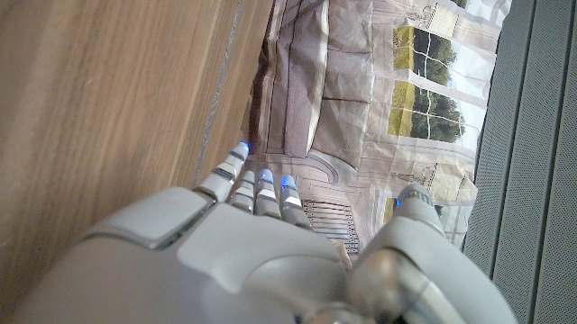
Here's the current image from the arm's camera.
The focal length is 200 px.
Input: From this vantage point, how far off is the surface at (146,61)?
Output: 18.6 cm
Input: From this vantage point, how far off is the surface at (186,45)?
Output: 24.0 cm
Input: From this vantage point, how far off is the surface at (318,172)?
Output: 61.4 cm
Input: From this vantage point, how far off is the surface at (407,96)?
Output: 60.2 cm
Input: From this vantage point, how far off is the surface at (465,28)?
Output: 73.7 cm
Input: From this vantage point, how far off is the surface at (529,196)?
Output: 111.3 cm
